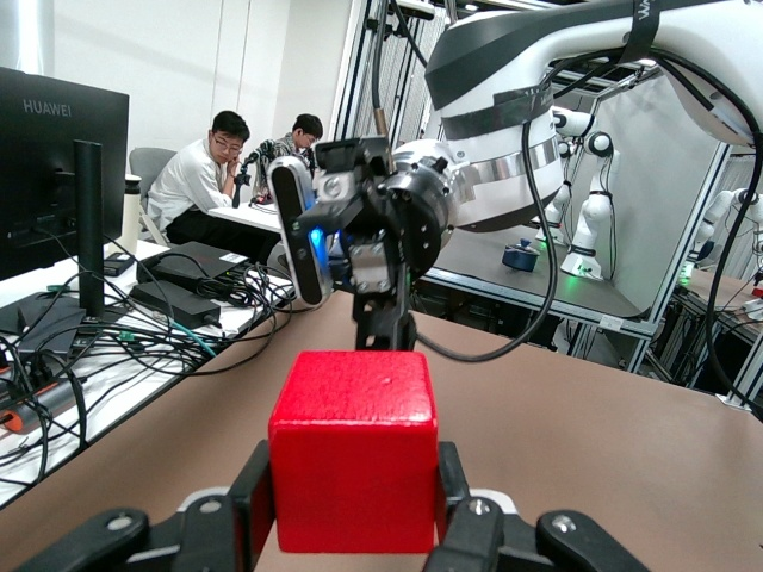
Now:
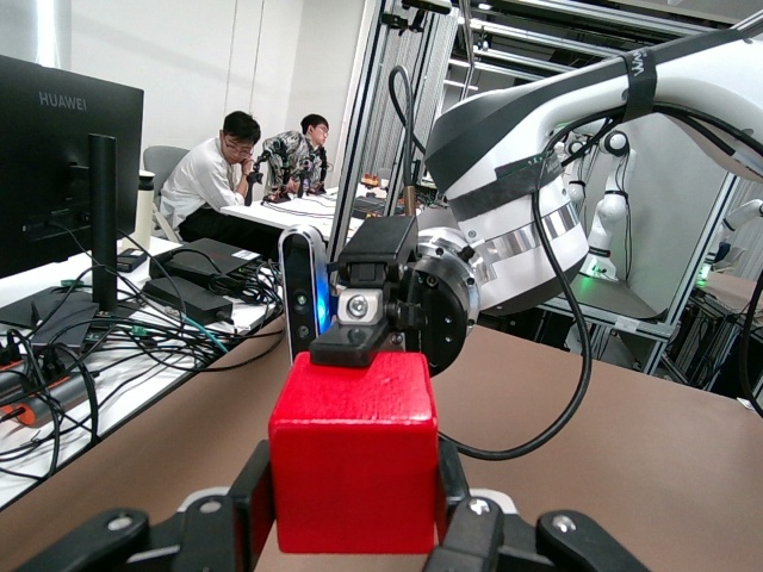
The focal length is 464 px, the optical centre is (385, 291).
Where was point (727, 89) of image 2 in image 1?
moved
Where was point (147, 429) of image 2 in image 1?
[135, 434]
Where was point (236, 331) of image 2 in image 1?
[224, 335]
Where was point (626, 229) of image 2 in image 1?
[611, 229]
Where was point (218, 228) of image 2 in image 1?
[206, 230]
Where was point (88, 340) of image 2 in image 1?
[76, 346]
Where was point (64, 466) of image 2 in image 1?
[53, 472]
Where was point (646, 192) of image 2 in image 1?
[630, 193]
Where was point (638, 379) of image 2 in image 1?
[621, 377]
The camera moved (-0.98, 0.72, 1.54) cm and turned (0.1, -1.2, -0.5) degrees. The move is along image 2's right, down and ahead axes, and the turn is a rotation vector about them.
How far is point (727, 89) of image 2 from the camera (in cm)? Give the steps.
Match in image 1: it moved, so can't triangulate
Depth ≈ 32.4 cm
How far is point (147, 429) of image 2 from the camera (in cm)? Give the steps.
Match in image 1: (135, 434)
Lens distortion: small
With the camera's turn undone = (135, 434) rotated by (-0.1, 1.2, 0.5) degrees = (146, 431)
Shift in y = 431 - 429 = 2 px, too small to triangulate
Depth ≈ 62.2 cm
